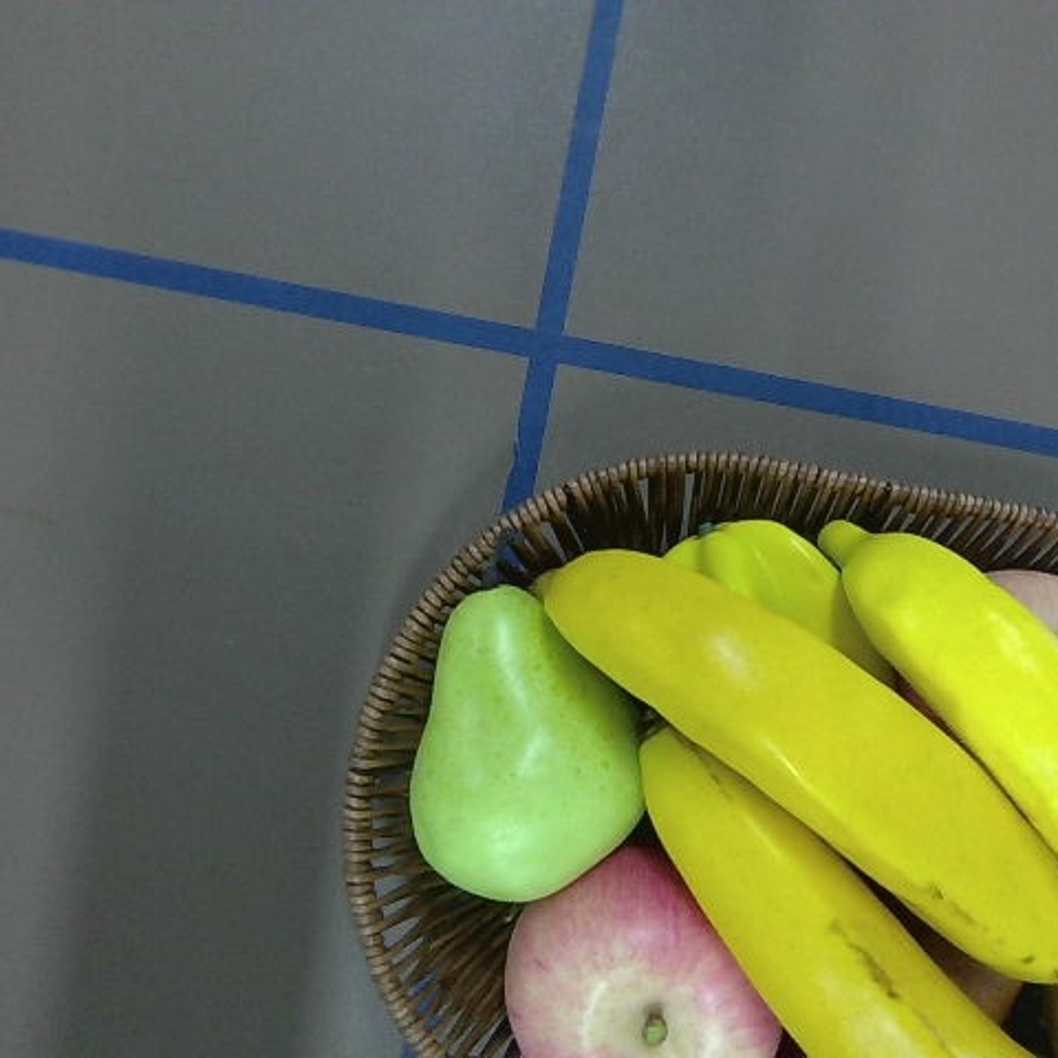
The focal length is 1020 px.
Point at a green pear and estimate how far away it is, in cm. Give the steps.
Position in the image: (525, 748)
Endpoints: (501, 899), (562, 637)
Size in pixels = √((562 - 501)² + (899 - 637)²) = 269 px
Physical size ≈ 7.6 cm
Distance = focal length × physical size / size in pixels = 1020 × 7.6 / 269 = 28.8 cm
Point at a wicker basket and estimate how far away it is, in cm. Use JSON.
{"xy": [413, 937], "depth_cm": 32.1}
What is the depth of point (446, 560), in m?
0.358
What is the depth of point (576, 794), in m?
0.285
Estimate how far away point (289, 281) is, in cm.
35.4
